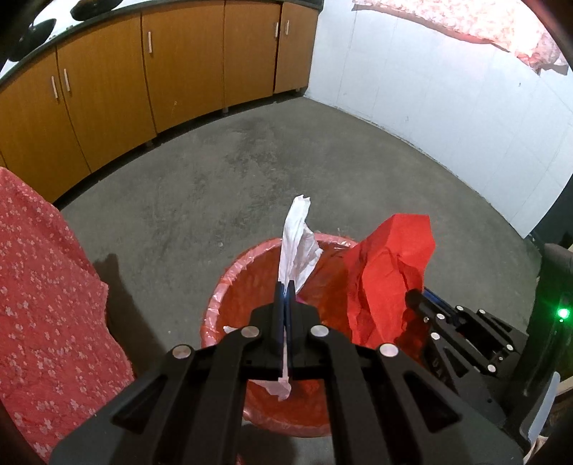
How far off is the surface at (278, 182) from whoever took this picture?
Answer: roughly 82.3 cm
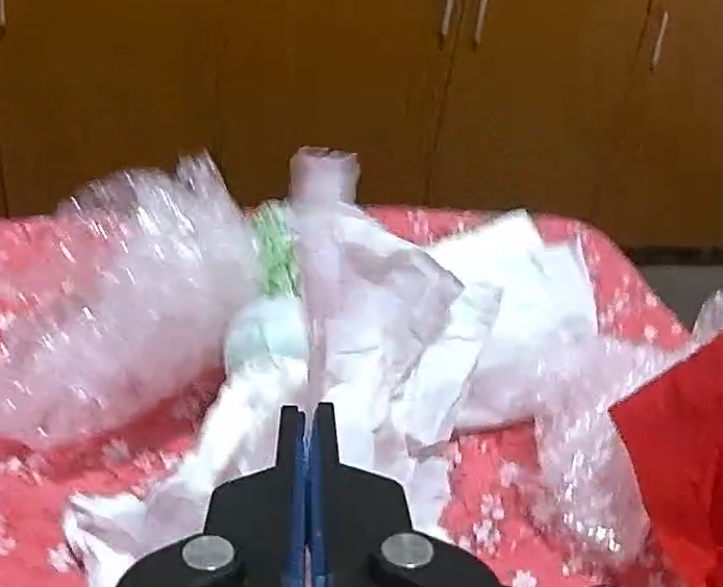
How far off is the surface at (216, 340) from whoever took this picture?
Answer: roughly 24.1 cm
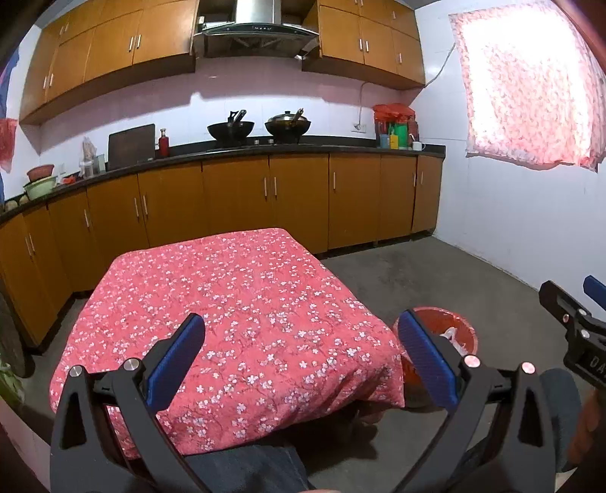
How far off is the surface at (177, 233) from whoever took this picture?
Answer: roughly 119.1 cm
